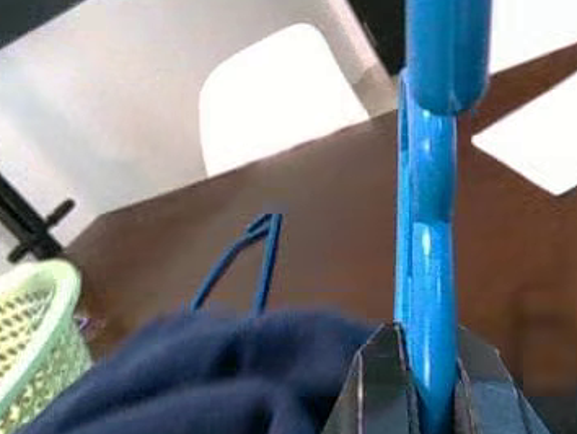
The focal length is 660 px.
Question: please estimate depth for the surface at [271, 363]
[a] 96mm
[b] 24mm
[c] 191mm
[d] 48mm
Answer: c

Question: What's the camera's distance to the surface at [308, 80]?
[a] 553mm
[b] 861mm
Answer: b

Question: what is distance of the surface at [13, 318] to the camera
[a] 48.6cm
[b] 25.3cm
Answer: a

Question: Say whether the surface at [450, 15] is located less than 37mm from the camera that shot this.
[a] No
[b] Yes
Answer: a

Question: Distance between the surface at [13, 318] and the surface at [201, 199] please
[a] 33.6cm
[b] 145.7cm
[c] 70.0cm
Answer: a

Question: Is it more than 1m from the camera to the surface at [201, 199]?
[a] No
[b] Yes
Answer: a

